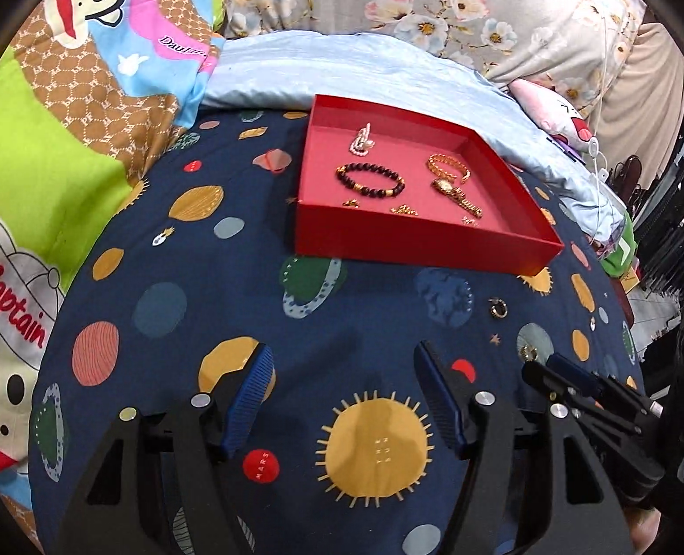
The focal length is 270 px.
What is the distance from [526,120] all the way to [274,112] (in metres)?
0.930

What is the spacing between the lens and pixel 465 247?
7.47 inches

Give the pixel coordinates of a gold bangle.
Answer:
[446,165]

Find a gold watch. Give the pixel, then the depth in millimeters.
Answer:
(457, 192), 270 millimeters

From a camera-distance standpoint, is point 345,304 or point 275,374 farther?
point 345,304

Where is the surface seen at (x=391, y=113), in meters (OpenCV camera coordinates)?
(0.067, -0.221, 0.314)

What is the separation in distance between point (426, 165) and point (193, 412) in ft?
1.124

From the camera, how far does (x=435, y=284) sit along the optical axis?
198 mm

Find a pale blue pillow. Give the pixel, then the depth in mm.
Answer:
(385,81), 444 mm

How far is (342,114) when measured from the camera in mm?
313

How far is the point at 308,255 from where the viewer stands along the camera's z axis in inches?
7.62

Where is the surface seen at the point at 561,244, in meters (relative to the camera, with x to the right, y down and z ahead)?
(0.205, -0.030, 0.191)

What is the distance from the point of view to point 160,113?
0.235 meters

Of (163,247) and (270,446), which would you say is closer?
(270,446)

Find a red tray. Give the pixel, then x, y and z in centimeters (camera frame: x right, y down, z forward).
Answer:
[420, 244], at (5.6, -2.3, 18.5)

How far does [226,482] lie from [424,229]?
0.194 m

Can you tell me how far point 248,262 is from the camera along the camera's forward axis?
0.184 metres

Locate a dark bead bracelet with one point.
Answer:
[370,180]

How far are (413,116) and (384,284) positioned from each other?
26.7 cm

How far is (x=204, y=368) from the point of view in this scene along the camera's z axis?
0.445 feet

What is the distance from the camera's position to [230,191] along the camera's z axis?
8.87 inches
